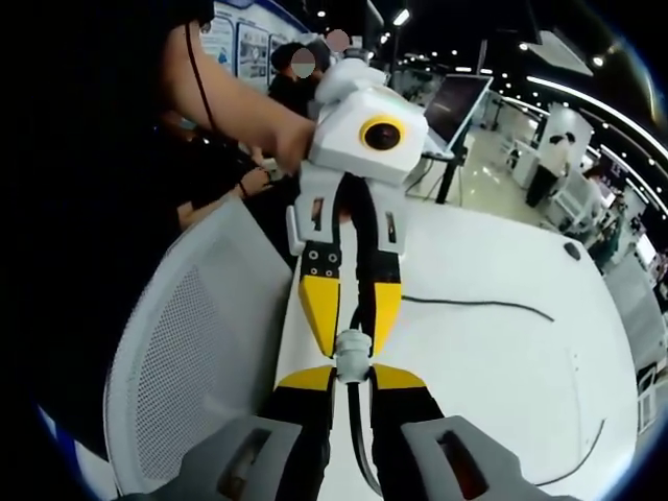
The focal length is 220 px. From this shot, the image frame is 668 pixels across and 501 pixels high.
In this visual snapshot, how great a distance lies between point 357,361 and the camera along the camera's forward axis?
110mm

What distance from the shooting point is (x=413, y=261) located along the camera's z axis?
1.338 feet

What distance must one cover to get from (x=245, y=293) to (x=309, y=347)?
11.4cm

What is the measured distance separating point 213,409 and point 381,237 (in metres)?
0.265

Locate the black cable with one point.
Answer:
(360, 439)

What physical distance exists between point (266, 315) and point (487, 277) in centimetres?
43.1

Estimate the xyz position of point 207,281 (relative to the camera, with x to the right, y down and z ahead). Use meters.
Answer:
(-0.163, 0.026, 0.228)

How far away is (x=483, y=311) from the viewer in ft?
1.105

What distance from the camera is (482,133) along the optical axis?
3848 mm

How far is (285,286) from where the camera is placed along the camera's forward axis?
1.165 feet

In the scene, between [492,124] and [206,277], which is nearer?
[206,277]

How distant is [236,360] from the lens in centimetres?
24.2

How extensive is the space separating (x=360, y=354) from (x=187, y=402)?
210 mm

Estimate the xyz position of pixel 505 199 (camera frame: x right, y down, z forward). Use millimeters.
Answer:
(2248, -822, 2376)

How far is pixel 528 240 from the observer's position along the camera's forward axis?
509 mm

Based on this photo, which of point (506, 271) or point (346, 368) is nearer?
point (346, 368)

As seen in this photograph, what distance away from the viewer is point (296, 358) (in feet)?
0.885

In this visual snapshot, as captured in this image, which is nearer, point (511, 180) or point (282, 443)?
point (282, 443)

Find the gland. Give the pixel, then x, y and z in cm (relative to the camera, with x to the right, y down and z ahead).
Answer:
(354, 358), at (0.6, 5.4, 11.1)
